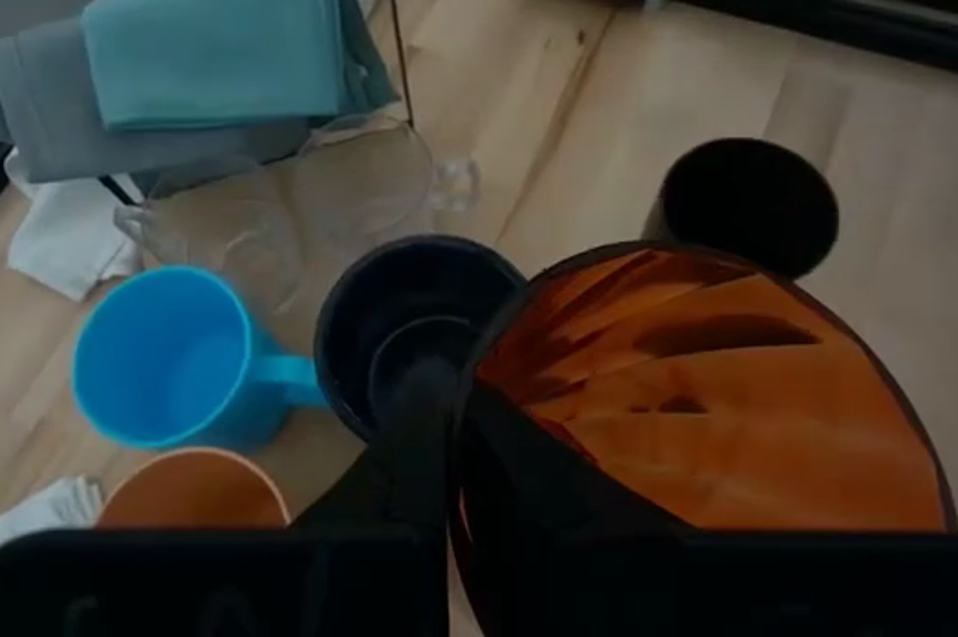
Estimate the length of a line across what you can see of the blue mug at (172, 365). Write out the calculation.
Real span ≈ 11.0 cm
Endpoints: (102, 300), (258, 446)
Span in pixels = √((258 - 102)² + (446 - 300)²) = 214 px
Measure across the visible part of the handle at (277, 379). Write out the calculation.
Real span ≈ 3.0 cm
Endpoints: (254, 378), (317, 382)
Span in pixels = √((317 - 254)² + (382 - 378)²) = 63 px
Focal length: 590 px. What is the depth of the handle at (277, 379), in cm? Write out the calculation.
Distance from the camera = focal length · real span / span in pixels = 590 · 3.0 / 63 = 28.1 cm
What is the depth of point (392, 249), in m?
0.276
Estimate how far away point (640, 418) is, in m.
0.137
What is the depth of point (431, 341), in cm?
35.0
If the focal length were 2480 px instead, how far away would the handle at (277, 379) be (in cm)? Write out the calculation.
Distance from the camera = focal length · real span / span in pixels = 2480 · 3.0 / 63 = 118.1 cm
